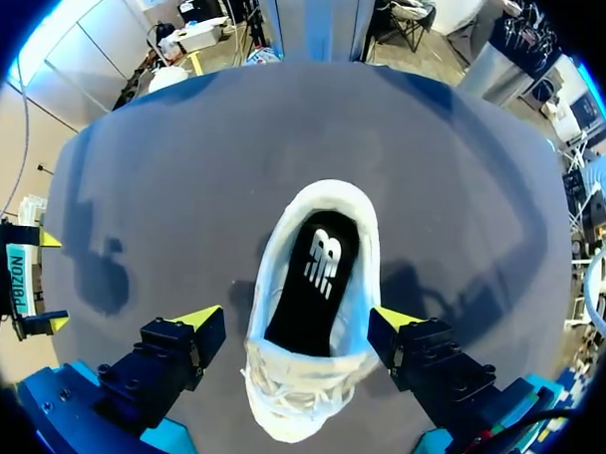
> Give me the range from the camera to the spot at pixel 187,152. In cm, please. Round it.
roughly 26 centimeters
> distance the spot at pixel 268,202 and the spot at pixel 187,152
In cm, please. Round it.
roughly 15 centimeters
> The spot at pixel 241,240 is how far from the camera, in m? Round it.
roughly 0.24 meters
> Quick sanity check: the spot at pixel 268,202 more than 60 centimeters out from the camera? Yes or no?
no
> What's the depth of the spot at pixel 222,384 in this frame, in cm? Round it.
roughly 21 centimeters
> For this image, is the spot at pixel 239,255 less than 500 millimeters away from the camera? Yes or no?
yes
